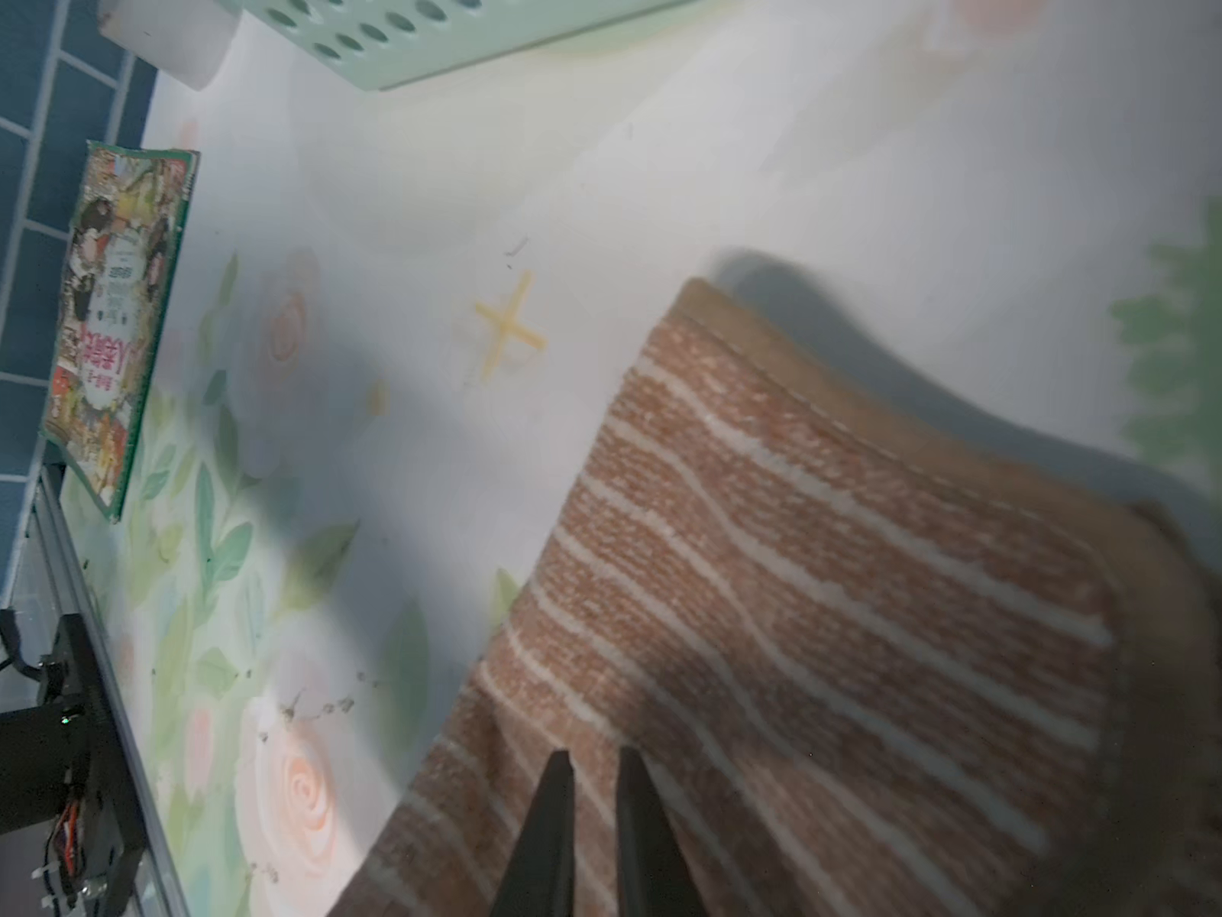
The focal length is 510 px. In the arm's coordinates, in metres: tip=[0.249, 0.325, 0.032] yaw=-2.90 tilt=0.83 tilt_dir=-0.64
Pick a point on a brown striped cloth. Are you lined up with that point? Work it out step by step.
Brown striped cloth: at (891, 647)
Where the gripper would land, going straight down: (623, 741)
Error right in the image ≈ 0.049 m
Error up in the image ≈ 0.023 m
Image right, in the arm's axes = (cos(yaw), sin(yaw)) = (cos(-2.90), sin(-2.90)) = (-0.971, -0.239)
Image up, in the arm's axes = (-sin(yaw), cos(yaw)) = (0.239, -0.971)
Move = error right × image right + error up × image up = 0.049 × (-0.971, -0.239) + 0.023 × (0.239, -0.971) = (-0.042, -0.034) m
New position = tip + move = (0.249, 0.325) + (-0.042, -0.034) = (0.207, 0.291) m
Length of the move = √((-0.042)² + (-0.034)²) = 0.054 m
Lined up (within 0.02 m)? 0.054 ≥ 0.02, so no
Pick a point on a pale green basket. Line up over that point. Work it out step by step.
Pale green basket: at (383, 43)
Where the gripper would land, going straight down: (623, 741)
Error right in the image ≈ -0.076 m
Error up in the image ≈ 0.185 m
Image right, in the arm's axes = (cos(yaw), sin(yaw)) = (cos(-2.90), sin(-2.90)) = (-0.971, -0.239)
Image up, in the arm's axes = (-sin(yaw), cos(yaw)) = (0.239, -0.971)
Move = error right × image right + error up × image up = -0.076 × (-0.971, -0.239) + 0.185 × (0.239, -0.971) = (0.118, -0.161) m
New position = tip + move = (0.249, 0.325) + (0.118, -0.161) = (0.367, 0.164) m
Length of the move = √(0.118² + (-0.161)²) = 0.200 m
Lined up before the move (within 0.02 m)? 0.200 ≥ 0.02, so no
